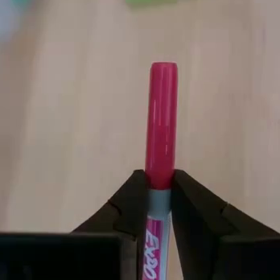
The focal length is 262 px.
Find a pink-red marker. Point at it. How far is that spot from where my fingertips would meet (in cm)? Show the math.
Where the fingertips would meet: pixel (151, 183), depth ≈ 11.0 cm
Pink-red marker: pixel (162, 119), depth ≈ 9.9 cm
Ahead = object depth - fingertip depth = 9.9 - 11.0 = -1.1 cm
Right of the fingertips ≈ 0.3 cm
Down from the fingertips ≈ -2.6 cm
Total distance = √(ahead² + right² + down²) = √((-1.1)² + 0.3² + (-2.6)²) = 2.8 cm
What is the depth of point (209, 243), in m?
0.061
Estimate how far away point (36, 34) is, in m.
0.249
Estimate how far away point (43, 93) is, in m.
0.240
